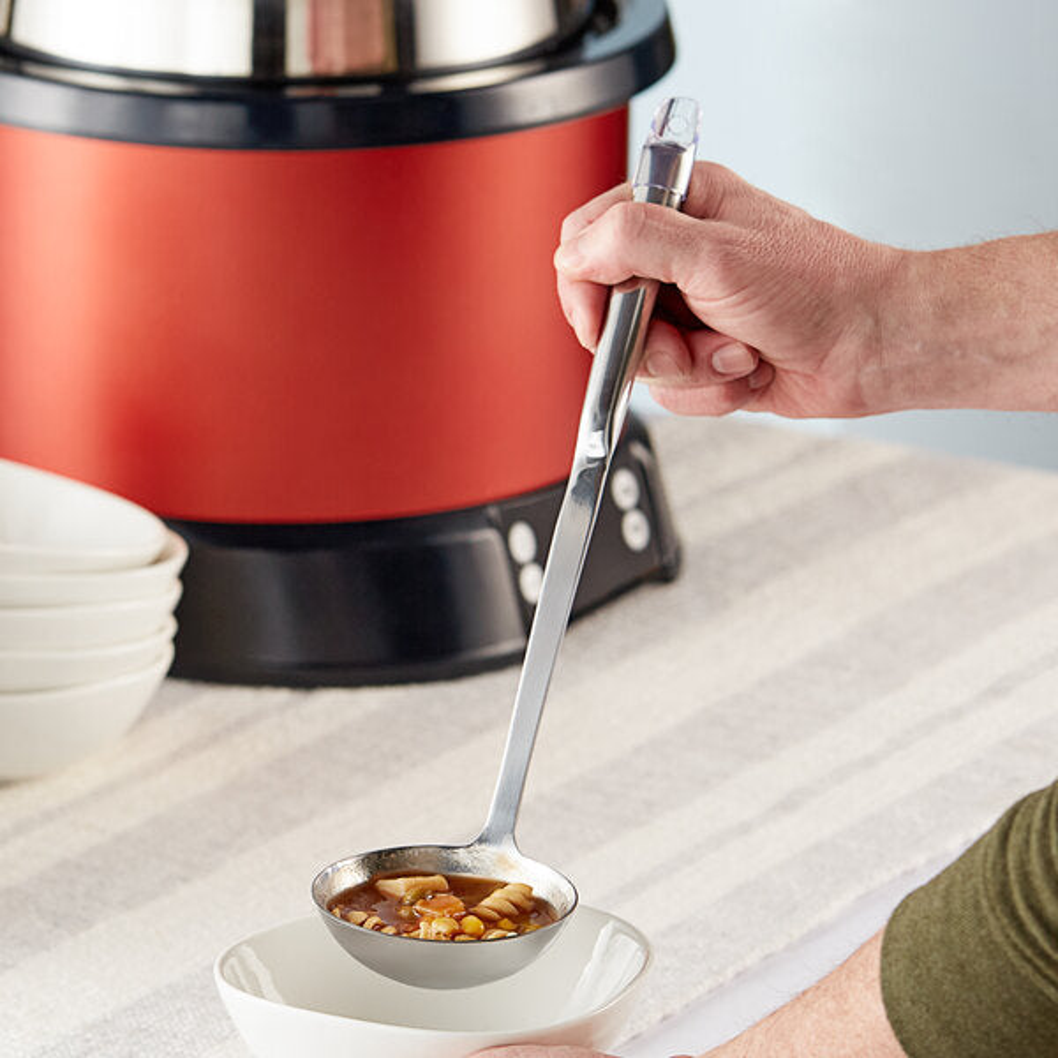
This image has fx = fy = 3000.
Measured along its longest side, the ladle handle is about 10.6 inches.
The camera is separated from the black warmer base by 53.9 inches.
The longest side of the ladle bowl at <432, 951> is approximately 3.3 inches.
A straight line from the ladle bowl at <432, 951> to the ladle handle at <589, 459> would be 7.3 inches long.
